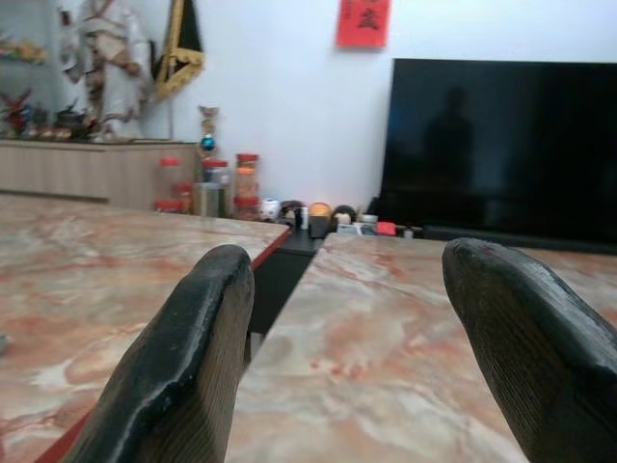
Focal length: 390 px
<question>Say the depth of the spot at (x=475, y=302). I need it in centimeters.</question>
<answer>Somewhere near 8.7 centimetres.</answer>
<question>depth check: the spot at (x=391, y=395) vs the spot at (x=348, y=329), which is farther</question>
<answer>It would be the spot at (x=348, y=329).</answer>
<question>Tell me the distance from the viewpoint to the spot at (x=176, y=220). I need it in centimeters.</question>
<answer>Looks like 101.3 centimetres.</answer>
